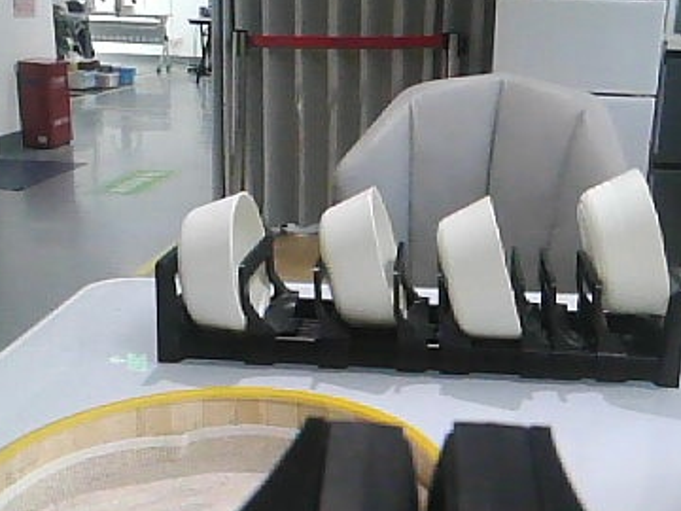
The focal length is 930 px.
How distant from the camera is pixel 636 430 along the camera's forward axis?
0.614 m

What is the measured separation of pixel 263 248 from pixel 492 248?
0.686 feet

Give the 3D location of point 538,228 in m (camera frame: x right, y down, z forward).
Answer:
(0.320, -0.045, 1.481)

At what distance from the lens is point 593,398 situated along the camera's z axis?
0.662 metres

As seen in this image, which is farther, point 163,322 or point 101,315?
point 101,315

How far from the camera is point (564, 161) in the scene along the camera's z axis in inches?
57.47

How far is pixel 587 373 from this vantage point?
68.7 centimetres

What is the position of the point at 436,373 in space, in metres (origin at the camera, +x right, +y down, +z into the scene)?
(0.073, 0.091, 0.708)

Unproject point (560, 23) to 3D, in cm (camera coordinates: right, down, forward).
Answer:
(72.8, -76.6, 303.9)

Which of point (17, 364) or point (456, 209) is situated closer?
point (17, 364)

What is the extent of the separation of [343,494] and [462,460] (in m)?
0.015

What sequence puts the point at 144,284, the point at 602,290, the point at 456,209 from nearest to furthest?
the point at 602,290, the point at 144,284, the point at 456,209

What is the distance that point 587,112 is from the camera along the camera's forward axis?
4.785ft

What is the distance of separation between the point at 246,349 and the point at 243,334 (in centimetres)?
1.2

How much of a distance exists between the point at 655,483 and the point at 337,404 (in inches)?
7.93

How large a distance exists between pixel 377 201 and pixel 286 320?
0.123 meters

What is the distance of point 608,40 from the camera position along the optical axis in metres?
3.022

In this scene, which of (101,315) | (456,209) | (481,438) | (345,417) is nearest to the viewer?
(481,438)

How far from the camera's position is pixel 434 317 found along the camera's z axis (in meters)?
0.772

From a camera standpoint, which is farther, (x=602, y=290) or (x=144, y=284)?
(x=144, y=284)

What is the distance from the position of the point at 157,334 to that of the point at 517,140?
93.3 centimetres

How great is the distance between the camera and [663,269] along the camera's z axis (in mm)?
675

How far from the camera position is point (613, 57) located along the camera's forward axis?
9.959ft
